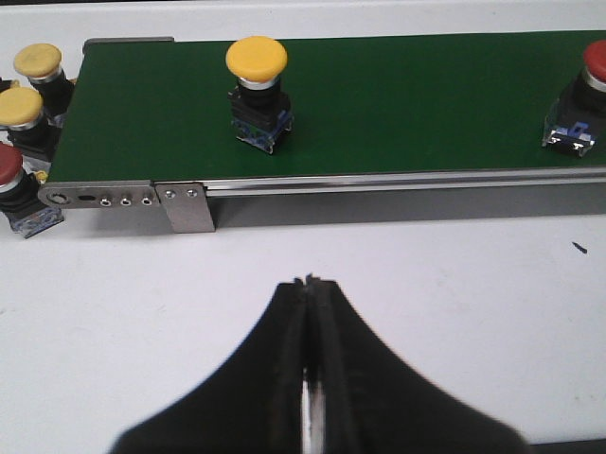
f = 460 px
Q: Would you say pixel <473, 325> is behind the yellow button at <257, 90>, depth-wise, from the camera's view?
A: Yes
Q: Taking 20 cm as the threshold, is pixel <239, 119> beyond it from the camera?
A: Yes
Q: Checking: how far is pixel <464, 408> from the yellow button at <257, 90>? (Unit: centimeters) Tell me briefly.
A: 26.2 cm or so.
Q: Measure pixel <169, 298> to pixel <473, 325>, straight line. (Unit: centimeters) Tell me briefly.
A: About 23.0 cm, straight-line.
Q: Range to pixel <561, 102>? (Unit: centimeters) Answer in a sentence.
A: That's 33.3 cm.
